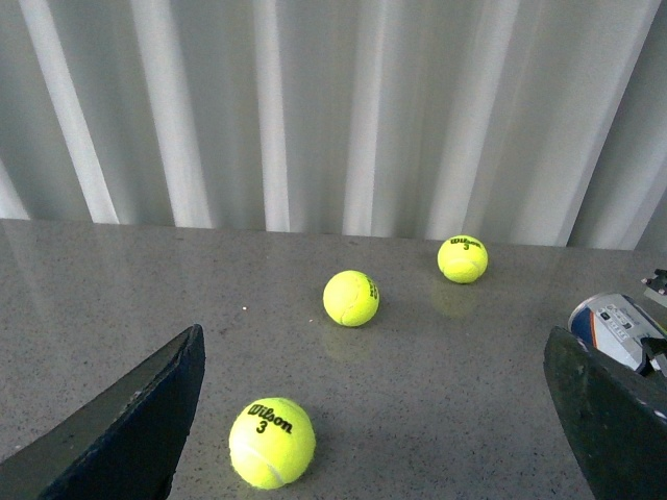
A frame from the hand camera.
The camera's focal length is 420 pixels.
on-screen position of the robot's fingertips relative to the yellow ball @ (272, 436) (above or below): Above
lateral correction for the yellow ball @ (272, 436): Left 5.4 centimeters
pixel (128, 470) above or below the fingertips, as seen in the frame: Below
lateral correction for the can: Right 24.9 centimeters
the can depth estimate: 38.6 centimeters
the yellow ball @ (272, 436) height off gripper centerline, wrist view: Down 20.5 centimeters
